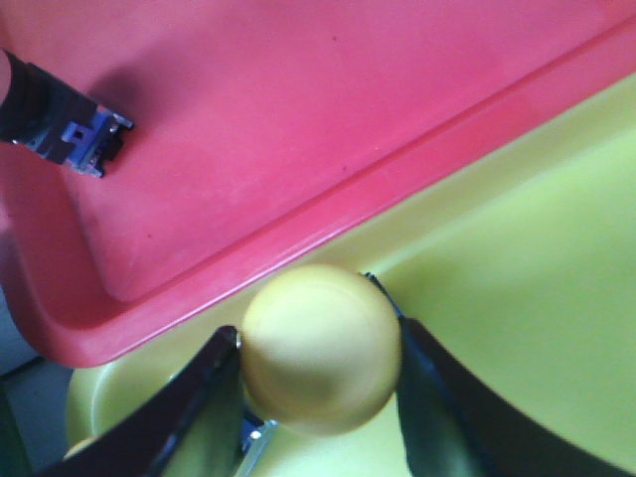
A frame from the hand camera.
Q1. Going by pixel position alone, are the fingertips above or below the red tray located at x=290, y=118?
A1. below

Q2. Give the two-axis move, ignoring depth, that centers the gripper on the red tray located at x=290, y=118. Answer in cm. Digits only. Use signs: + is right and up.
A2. -1.4, +4.1

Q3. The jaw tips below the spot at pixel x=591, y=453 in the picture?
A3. no

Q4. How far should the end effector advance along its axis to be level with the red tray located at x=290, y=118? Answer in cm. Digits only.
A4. 11.3

